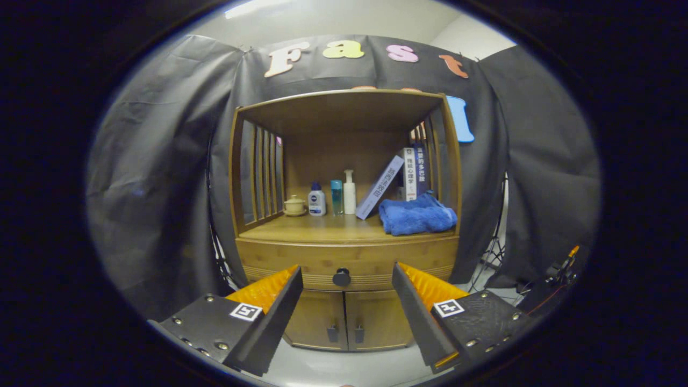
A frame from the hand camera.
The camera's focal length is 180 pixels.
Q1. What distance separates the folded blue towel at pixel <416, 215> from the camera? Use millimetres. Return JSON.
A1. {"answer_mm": 373}

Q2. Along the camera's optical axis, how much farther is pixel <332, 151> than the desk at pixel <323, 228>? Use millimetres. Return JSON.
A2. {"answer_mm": 233}

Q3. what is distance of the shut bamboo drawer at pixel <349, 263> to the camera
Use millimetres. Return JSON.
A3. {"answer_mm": 364}

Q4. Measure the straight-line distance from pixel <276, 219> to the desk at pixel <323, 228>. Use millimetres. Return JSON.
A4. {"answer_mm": 237}

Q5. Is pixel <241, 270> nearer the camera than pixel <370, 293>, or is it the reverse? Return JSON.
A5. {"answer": "pixel <370, 293>"}

